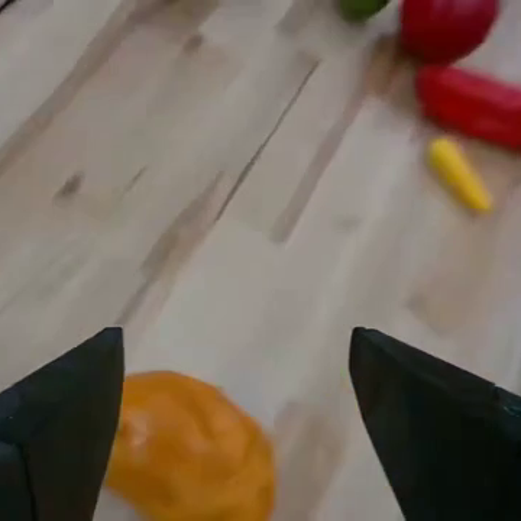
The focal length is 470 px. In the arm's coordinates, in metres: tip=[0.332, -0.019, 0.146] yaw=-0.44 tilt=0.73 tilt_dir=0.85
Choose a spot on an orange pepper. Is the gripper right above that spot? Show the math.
Orange pepper: pixel (185, 445)
Spot straight below the gripper: (161, 389)
Offset right in the picture ~ 0.010 m
Offset up in the picture ~ -0.023 m
Picture right, in the arm's axes = (cos(yaw), sin(yaw)) = (cos(-0.44), sin(-0.44)) = (0.905, -0.426)
Picture up, in the arm's axes = (-sin(yaw), cos(yaw)) = (0.426, 0.905)
Move = offset right * picture right + offset up * picture up = 0.010 * (0.905, -0.426) + (-0.023) * (0.426, 0.905) = (-0.001, -0.025) m
Goal = tip + move = (0.332, -0.019) + (-0.001, -0.025) = (0.331, -0.044) m
Distance to move = sqrt((-0.001)**2 + (-0.025)**2) = 0.025 m
Lined up (within 0.02 m)? 0.025 >= 0.02, so no
